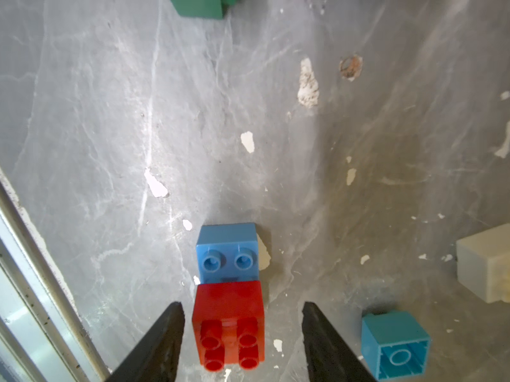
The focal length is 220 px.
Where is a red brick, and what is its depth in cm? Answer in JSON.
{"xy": [229, 317], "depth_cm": 9.7}
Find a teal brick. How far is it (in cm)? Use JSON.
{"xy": [397, 344], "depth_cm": 13.3}
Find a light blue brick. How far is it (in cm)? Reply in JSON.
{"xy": [226, 255], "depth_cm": 11.1}
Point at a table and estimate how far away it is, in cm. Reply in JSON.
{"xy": [75, 132], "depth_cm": 10.7}
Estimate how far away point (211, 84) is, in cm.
10.3
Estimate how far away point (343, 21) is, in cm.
9.6
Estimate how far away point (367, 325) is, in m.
0.15
